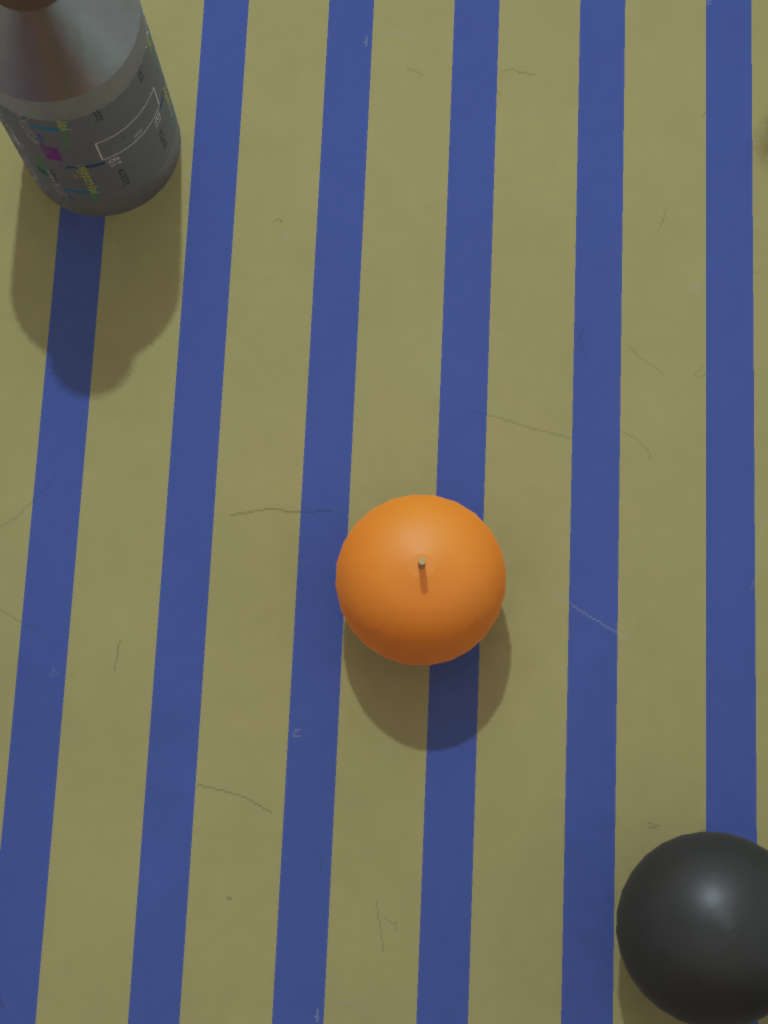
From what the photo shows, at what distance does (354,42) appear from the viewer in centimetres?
62.6

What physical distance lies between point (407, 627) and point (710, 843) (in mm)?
124

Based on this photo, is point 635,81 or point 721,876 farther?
point 635,81

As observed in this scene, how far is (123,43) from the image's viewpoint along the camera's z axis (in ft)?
1.697

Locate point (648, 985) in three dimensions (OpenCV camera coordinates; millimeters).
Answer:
(87, 156, 506)

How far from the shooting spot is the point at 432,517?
1.745 ft

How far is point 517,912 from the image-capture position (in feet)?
1.818

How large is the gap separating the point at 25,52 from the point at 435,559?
0.709ft

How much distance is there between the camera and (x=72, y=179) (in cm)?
57.8

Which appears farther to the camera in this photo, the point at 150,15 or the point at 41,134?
the point at 150,15

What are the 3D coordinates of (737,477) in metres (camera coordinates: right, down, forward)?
(0.135, -0.013, 0.586)

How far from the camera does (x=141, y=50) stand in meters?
0.531

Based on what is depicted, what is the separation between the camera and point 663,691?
1.870ft

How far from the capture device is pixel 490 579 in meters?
0.532

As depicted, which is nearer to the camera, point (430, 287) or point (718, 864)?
point (718, 864)

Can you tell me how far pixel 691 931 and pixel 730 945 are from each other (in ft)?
0.042

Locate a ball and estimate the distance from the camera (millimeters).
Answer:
(699,928), 491 millimeters

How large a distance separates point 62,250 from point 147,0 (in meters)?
0.113
